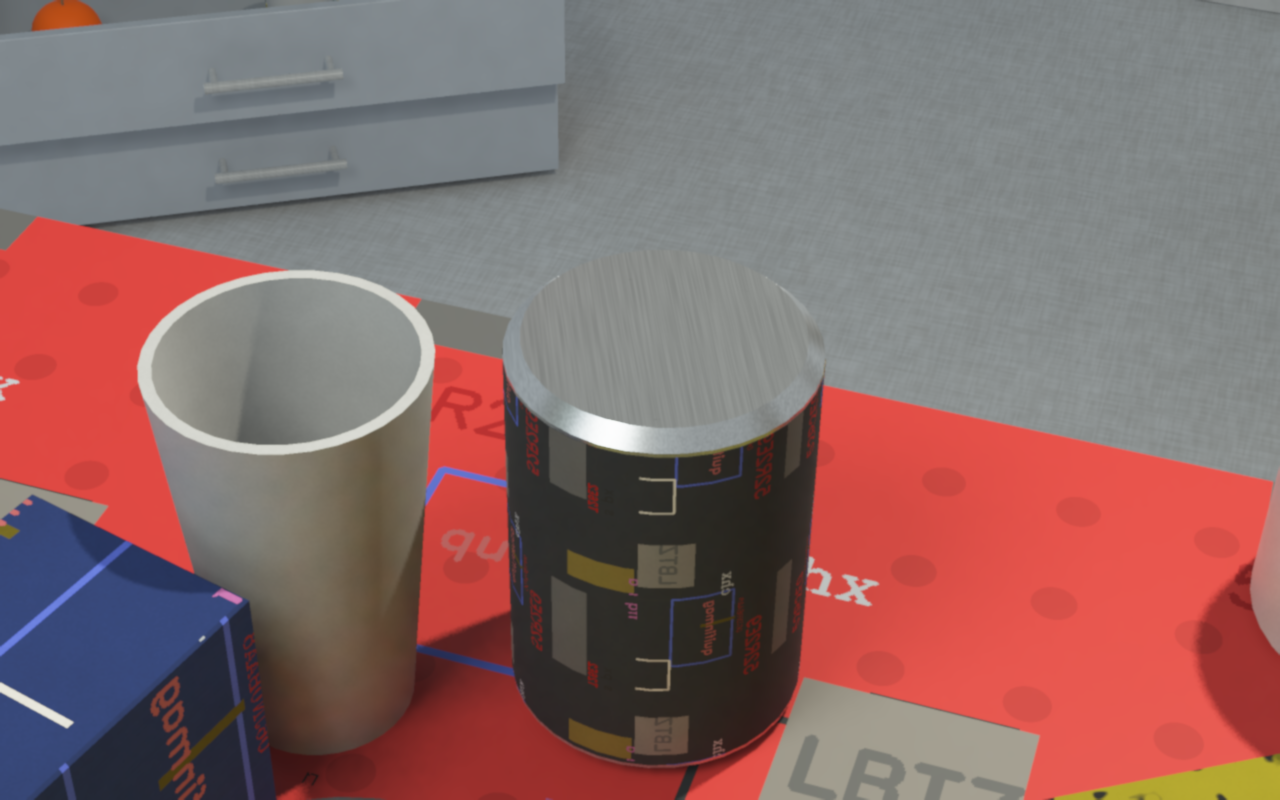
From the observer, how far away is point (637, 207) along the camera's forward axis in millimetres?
2337

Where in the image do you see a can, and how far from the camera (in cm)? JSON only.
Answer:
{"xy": [660, 503], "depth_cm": 49.7}

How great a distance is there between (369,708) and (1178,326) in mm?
1749

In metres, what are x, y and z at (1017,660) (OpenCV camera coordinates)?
(0.099, 0.068, 0.588)

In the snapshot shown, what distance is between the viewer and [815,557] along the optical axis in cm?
61.7

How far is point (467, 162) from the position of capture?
233.6 centimetres

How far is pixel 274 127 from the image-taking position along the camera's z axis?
88.86 inches

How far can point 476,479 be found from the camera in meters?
0.640

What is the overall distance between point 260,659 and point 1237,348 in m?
1.766

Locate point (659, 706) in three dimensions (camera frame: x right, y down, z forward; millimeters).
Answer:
(5, 73, 538)

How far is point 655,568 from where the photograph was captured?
1.671ft

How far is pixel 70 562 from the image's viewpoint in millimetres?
502

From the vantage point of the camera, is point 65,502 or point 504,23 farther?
point 504,23

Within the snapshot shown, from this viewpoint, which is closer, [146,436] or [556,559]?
[556,559]

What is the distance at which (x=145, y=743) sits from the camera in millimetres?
478

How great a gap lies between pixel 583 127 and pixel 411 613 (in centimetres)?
193.6

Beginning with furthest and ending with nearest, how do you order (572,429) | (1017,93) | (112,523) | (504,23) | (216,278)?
(1017,93) > (504,23) > (216,278) > (112,523) > (572,429)

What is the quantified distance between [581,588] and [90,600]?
110mm
